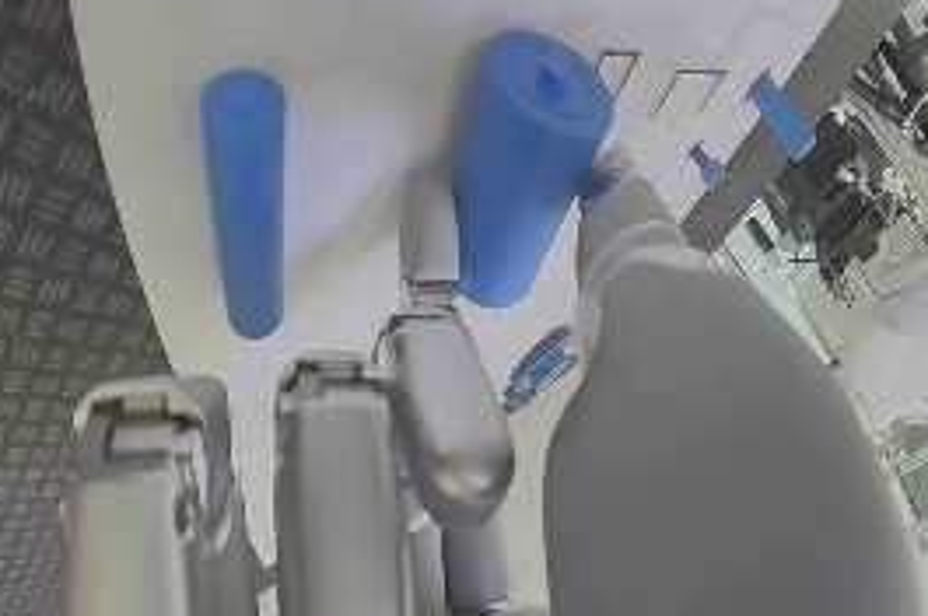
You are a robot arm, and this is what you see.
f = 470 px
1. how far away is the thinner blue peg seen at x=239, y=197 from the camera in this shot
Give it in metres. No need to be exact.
Depth: 0.07 m.
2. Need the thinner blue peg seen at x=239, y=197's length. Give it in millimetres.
Somewhere around 47 mm.
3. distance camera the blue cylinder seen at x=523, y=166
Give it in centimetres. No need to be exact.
11 cm or so.
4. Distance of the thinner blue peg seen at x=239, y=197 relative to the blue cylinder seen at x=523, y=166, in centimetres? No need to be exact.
They're about 6 cm apart.
